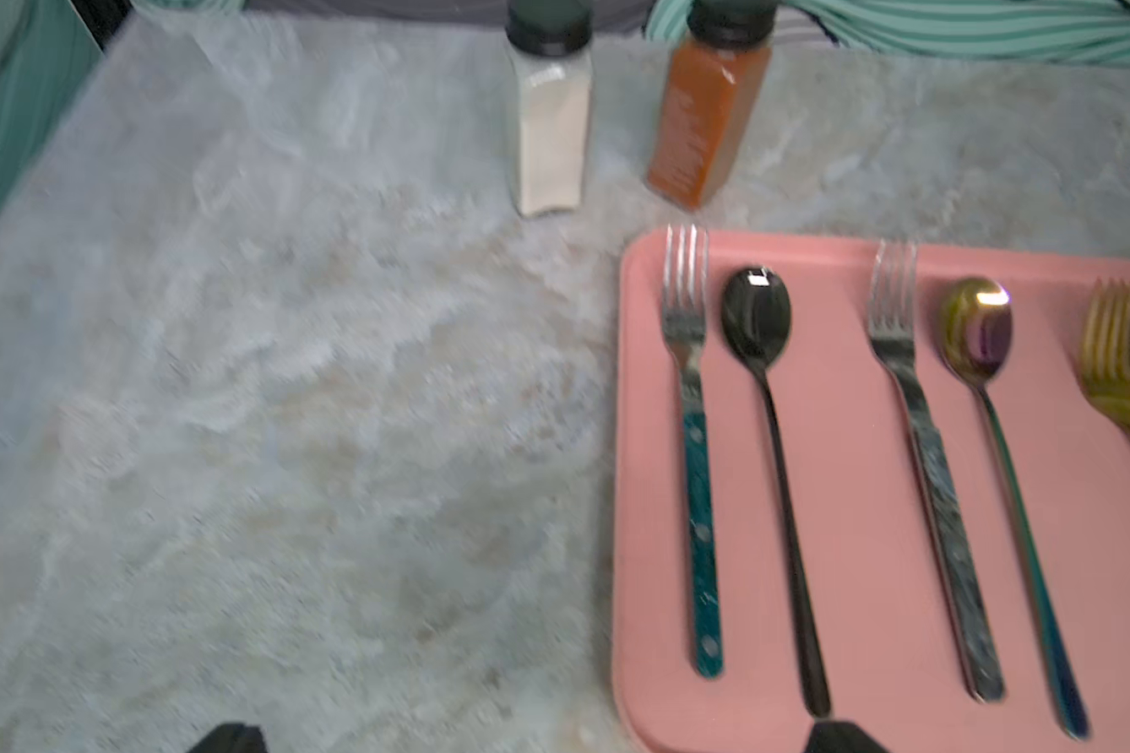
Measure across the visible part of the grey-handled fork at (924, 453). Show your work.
True size: about 22.6 cm
Edge pixels: (883, 243), (973, 696)
Size in pixels = sqrt((973 - 883)^2 + (696 - 243)^2) = 462 px
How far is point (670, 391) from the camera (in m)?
0.299
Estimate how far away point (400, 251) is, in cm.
34.4
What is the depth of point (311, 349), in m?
0.312
